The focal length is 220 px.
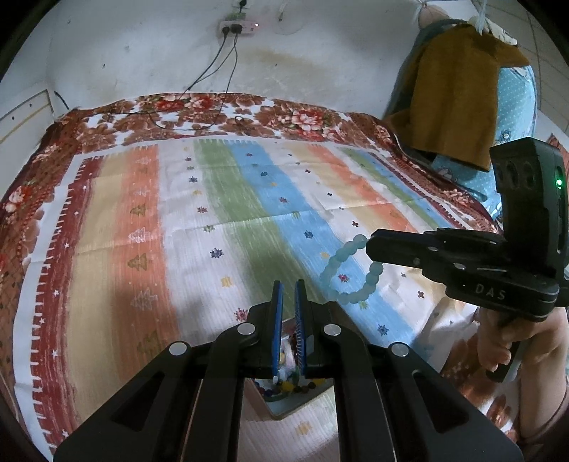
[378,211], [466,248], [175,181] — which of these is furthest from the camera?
[378,211]

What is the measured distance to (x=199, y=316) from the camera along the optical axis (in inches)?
10.34

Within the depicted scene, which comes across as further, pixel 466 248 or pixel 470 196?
pixel 470 196

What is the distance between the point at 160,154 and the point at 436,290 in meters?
0.81

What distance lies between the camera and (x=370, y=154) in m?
1.04

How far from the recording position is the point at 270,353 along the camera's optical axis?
71mm

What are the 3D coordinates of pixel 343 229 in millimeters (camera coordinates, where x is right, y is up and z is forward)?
(127, 13, 494)

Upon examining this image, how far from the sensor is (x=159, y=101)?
0.74 metres

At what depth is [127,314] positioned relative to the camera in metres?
0.22

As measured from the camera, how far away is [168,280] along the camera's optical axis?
28.5 cm

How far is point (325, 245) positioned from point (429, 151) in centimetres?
110.9

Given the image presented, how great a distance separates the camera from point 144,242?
1.047ft

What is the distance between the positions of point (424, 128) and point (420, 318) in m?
1.21

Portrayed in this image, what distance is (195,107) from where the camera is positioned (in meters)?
0.80

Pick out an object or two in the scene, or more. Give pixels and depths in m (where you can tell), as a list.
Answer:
- pale blue bead bracelet [350, 273]
- striped bedspread [248, 220]: 0.430 m

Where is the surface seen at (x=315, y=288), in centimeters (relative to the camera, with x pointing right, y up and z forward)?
(4.6, -9.0, 35.5)

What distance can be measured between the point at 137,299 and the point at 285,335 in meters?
0.21

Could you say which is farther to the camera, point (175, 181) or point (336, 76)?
point (336, 76)
